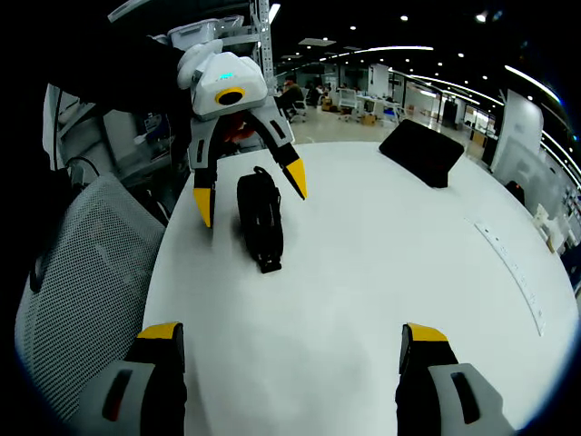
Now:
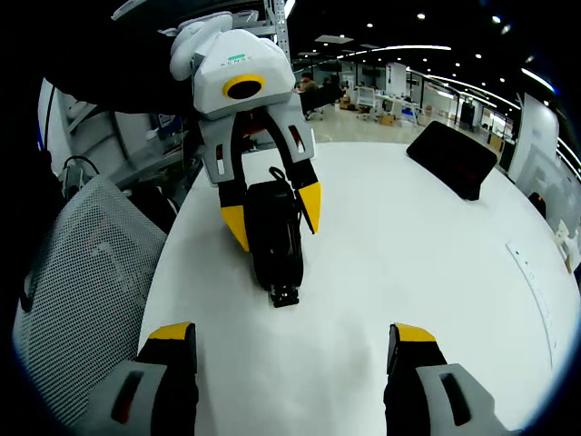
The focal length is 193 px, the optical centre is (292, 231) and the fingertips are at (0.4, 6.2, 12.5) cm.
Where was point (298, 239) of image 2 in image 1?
[278, 216]
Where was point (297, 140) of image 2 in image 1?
[278, 131]
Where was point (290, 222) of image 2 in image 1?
[272, 203]
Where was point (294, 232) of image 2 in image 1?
[275, 210]
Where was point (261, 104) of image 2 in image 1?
[243, 108]
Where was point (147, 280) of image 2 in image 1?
[147, 273]
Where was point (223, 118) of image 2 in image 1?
[212, 119]
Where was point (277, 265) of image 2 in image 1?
[262, 235]
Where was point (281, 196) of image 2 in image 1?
[265, 182]
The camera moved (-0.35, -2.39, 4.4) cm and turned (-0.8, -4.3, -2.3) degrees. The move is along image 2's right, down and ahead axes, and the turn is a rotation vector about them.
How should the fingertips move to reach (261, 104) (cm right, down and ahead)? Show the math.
In image 1: (243, 108)
Lens distortion: too large to triangulate
Depth by eye ≈ 13.5 cm
Right of the camera ≈ -2.5 cm
Down from the camera ≈ -10.7 cm
From the fingertips = (right, down, depth) - fingertips = (-2.5, -10.7, 13.5) - (0.4, 6.2, 12.5) = (-2.9, -16.9, 1.0) cm
Between the fingers? no
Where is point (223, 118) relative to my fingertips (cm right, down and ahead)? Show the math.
In image 1: (212, 119)
Lens distortion: too large to triangulate
Depth by eye ≈ 14.1 cm
Right of the camera ≈ -6.0 cm
Down from the camera ≈ -9.9 cm
From the fingertips = (right, down, depth) - fingertips = (-6.0, -9.9, 14.1) - (0.4, 6.2, 12.5) = (-6.4, -16.1, 1.6) cm
Between the fingers? no
